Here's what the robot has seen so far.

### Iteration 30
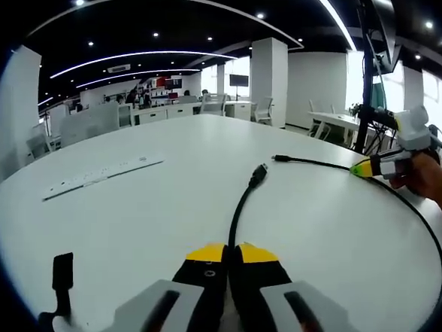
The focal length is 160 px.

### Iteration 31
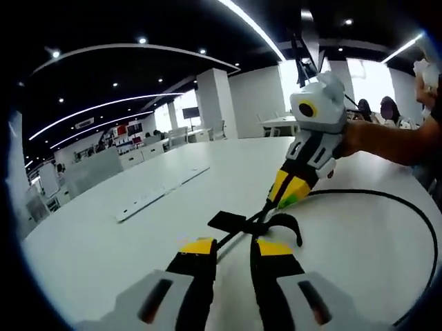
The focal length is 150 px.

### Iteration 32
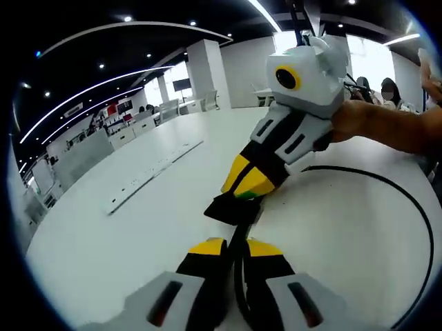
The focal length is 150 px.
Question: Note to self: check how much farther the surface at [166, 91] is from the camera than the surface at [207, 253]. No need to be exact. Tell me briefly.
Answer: Just about 5.30 m.

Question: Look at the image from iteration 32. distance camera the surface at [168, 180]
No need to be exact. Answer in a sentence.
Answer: That's 0.24 m.

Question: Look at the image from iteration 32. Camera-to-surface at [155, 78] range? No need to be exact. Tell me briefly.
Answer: Approximately 5.11 m.

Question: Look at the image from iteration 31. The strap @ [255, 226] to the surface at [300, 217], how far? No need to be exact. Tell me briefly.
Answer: Roughly 0.06 m.

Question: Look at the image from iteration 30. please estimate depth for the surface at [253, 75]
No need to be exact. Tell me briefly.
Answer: 3.90 m, roughly.

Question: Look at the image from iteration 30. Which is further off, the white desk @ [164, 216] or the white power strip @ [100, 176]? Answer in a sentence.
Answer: The white power strip is farther.

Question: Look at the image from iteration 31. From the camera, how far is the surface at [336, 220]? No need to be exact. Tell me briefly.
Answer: About 0.14 m from the camera.

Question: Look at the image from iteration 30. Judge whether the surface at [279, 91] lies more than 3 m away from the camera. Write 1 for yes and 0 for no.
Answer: 1

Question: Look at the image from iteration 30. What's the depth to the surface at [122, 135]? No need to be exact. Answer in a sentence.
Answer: The camera is 0.52 m from the surface at [122, 135].

